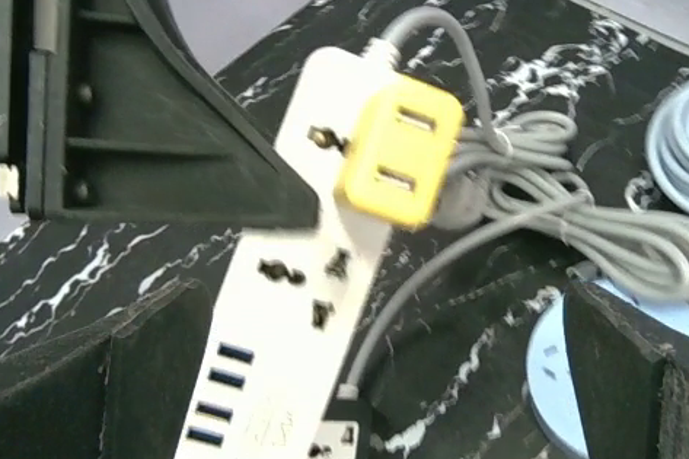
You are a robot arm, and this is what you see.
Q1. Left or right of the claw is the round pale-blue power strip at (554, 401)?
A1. Right.

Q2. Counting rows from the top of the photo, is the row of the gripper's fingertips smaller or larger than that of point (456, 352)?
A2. Smaller.

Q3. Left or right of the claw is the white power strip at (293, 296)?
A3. Left.

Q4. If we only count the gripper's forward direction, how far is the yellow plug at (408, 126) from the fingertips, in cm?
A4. Approximately 5.3 centimetres.

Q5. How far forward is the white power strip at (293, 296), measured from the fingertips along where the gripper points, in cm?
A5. Approximately 4.0 centimetres.

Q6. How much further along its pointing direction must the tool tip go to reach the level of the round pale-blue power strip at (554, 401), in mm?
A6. Approximately 64 millimetres.

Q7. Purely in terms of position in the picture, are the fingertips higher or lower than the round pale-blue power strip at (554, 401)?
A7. Higher.

